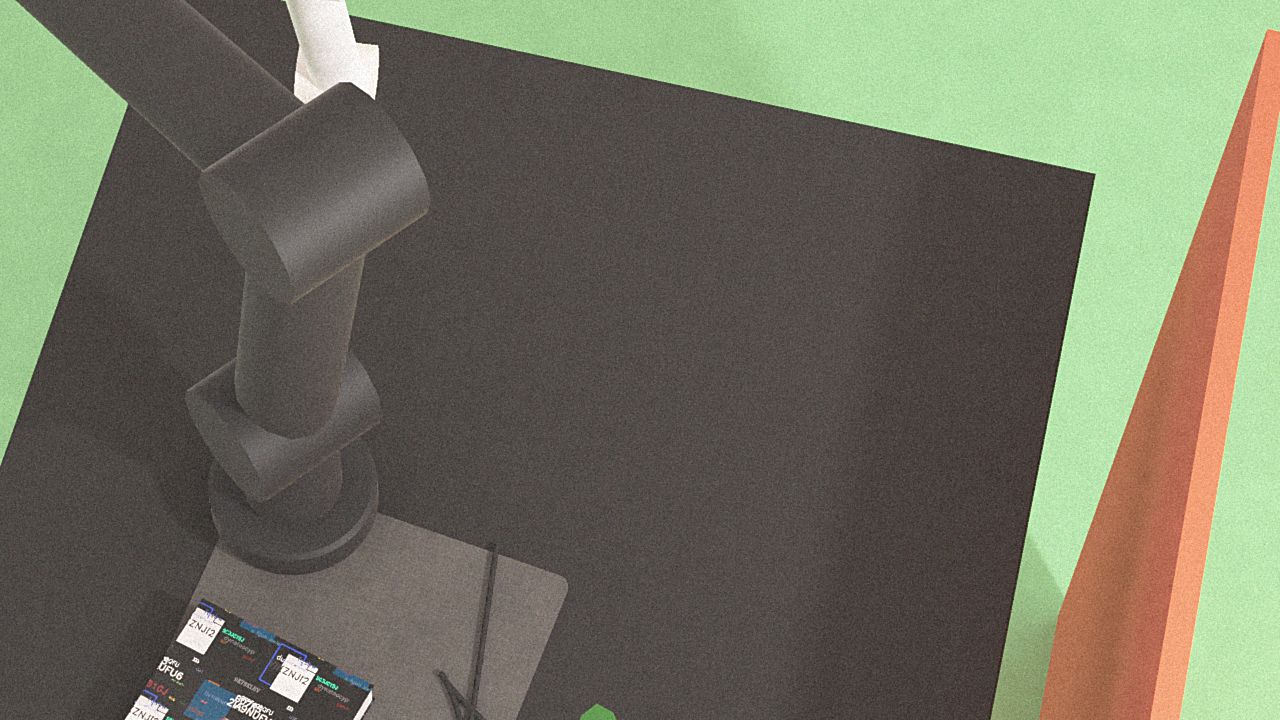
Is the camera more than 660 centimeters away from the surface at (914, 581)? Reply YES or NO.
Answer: NO
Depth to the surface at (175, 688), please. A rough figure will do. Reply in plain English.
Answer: I'd estimate 264 centimeters.
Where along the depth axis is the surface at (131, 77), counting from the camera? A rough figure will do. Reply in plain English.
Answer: 231 centimeters.
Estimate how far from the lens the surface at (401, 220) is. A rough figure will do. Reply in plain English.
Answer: About 221 centimeters.
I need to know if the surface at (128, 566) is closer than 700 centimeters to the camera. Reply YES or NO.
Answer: YES
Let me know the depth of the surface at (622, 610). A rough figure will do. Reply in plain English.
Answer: The depth is 271 centimeters.
